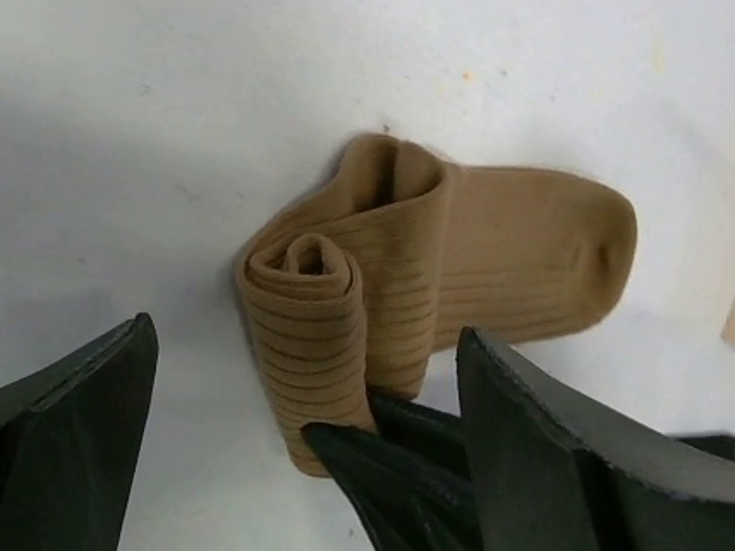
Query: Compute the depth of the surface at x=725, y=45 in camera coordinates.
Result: Approximately 38.3 cm.
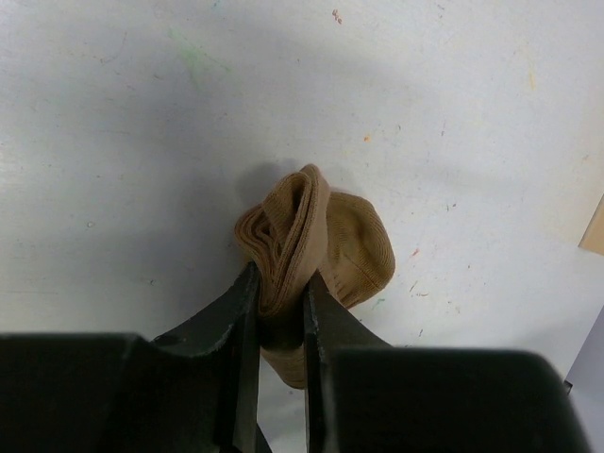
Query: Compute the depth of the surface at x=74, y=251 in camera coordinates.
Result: Approximately 12.8 cm.
